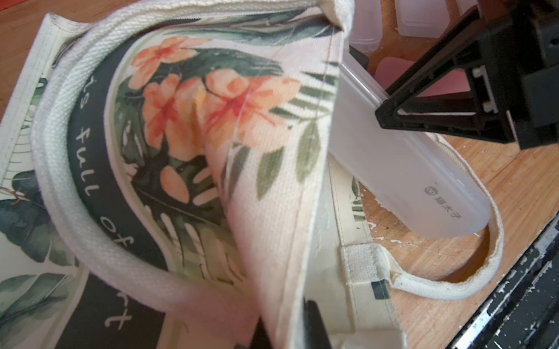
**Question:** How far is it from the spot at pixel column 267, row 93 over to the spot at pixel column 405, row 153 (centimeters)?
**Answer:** 16.0 cm

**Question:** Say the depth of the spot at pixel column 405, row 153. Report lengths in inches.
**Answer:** 8.7 in

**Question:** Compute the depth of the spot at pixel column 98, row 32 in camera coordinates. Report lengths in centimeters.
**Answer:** 17.2 cm

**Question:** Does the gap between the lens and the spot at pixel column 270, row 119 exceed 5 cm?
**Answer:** Yep

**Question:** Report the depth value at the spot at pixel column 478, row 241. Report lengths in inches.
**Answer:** 11.4 in

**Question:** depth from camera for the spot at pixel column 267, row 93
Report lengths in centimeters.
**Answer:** 10.4 cm

